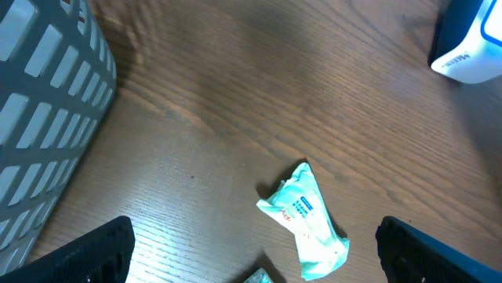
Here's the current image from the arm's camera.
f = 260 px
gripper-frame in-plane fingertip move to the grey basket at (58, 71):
left by 4.0 inches, up by 1.8 inches
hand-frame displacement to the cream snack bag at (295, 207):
right by 1.8 inches, down by 4.4 inches, forward by 5.7 inches
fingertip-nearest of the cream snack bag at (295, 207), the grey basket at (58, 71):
grey basket
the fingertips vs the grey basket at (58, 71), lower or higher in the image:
lower
